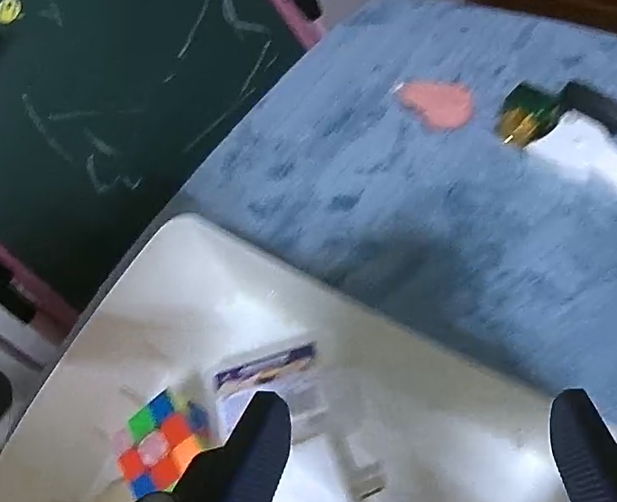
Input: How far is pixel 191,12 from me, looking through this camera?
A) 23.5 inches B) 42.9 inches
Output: A)
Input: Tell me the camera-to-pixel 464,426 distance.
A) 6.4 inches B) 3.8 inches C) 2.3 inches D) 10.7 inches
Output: D)
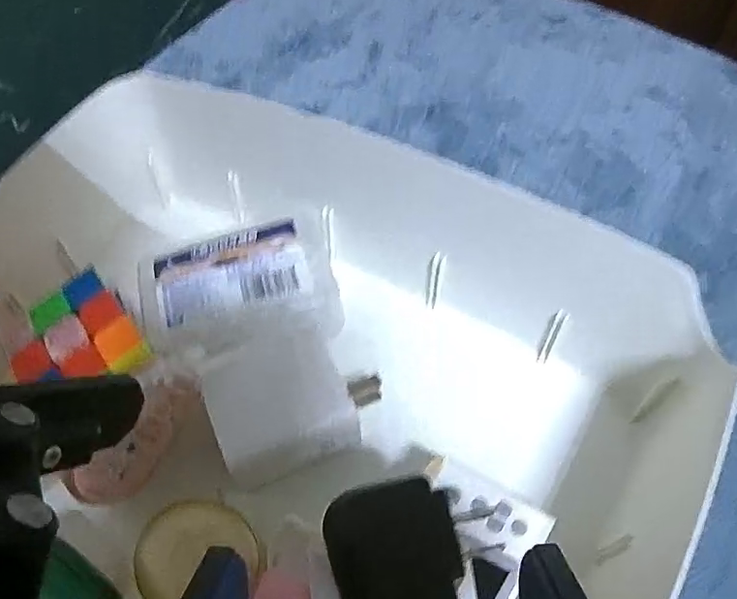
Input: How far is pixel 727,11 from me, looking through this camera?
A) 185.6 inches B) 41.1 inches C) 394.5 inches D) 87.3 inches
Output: B)
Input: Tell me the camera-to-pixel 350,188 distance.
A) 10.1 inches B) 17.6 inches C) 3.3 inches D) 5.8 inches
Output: A)
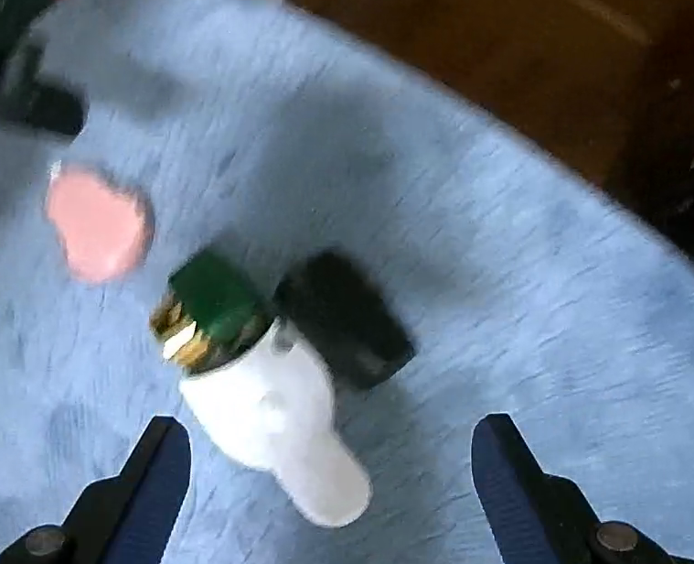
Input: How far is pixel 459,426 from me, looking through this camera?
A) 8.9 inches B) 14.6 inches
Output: A)
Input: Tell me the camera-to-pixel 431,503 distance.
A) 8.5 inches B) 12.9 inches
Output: A)
